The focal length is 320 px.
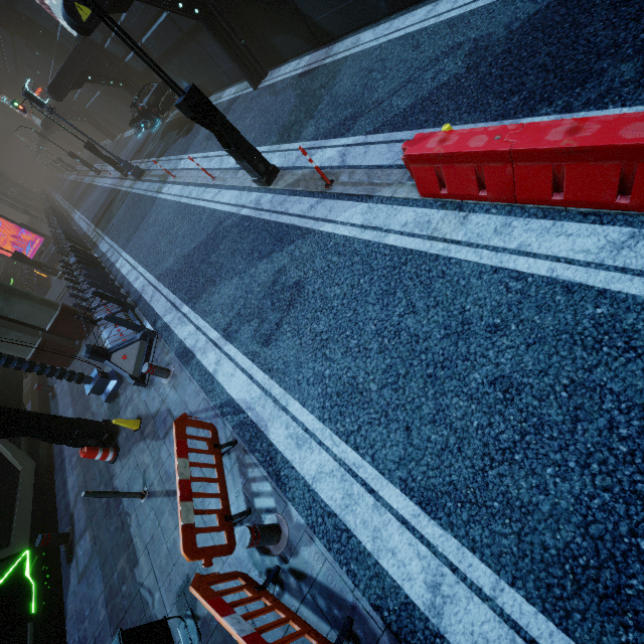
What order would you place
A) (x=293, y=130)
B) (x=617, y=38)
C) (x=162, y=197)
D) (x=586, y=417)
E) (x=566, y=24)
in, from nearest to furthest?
(x=586, y=417) → (x=617, y=38) → (x=566, y=24) → (x=293, y=130) → (x=162, y=197)

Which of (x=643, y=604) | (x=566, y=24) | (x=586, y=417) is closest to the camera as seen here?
(x=643, y=604)

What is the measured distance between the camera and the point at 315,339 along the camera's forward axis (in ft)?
16.9

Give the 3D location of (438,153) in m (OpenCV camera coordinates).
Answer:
(1.46, -2.12, 4.06)

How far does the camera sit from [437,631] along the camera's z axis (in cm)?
287

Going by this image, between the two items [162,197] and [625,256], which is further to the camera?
[162,197]

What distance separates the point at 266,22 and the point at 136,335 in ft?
34.1

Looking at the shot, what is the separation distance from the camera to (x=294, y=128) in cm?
870

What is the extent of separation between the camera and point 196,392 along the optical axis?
257 inches

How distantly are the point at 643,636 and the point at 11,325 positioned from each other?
15724mm

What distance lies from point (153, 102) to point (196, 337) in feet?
47.5

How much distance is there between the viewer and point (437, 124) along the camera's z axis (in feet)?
17.9

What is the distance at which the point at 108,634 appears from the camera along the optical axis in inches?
209

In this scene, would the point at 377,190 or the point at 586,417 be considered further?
the point at 377,190

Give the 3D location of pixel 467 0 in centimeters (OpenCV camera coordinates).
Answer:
(285, -631, 632)

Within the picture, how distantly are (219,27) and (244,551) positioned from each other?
14.4 metres

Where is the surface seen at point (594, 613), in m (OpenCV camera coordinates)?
(2.01, 2.15, 2.38)

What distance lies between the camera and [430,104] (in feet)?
18.9

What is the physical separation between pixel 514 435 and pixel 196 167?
1372cm

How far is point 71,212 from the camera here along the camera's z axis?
30.1 m

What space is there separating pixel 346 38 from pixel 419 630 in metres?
12.3

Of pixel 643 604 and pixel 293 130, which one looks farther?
pixel 293 130

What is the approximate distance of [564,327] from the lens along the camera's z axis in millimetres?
3201
